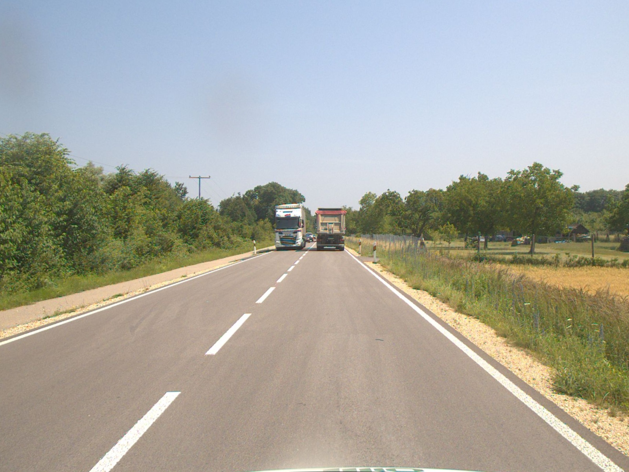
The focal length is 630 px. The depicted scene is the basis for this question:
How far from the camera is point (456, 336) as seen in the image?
31.2 ft

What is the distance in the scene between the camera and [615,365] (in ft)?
23.9

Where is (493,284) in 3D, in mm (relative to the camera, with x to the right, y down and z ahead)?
(4228, 1098, 14823)

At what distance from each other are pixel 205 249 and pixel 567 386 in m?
47.9

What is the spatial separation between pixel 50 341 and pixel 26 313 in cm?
659

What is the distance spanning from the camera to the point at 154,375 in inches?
279

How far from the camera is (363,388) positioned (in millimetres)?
6307

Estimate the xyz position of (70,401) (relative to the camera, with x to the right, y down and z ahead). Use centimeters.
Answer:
(-228, 147, 605)

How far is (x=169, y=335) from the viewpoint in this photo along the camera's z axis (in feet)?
32.8

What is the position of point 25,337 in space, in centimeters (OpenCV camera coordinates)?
(-460, 154, 1031)

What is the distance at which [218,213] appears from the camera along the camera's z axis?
235ft

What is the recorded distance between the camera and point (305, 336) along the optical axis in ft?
31.1

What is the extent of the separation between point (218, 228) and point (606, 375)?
52878 millimetres

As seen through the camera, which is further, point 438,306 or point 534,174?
point 534,174

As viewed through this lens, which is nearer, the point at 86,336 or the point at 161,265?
the point at 86,336

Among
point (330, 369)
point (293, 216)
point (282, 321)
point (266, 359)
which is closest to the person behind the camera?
point (330, 369)

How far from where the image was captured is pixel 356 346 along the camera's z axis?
8.69 meters

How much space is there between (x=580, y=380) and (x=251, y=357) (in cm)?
382

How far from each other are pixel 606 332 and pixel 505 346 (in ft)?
6.17

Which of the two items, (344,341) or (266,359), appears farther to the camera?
(344,341)

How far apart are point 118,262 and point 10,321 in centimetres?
1551

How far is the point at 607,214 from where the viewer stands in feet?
251

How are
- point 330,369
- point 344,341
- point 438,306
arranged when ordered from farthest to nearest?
point 438,306, point 344,341, point 330,369
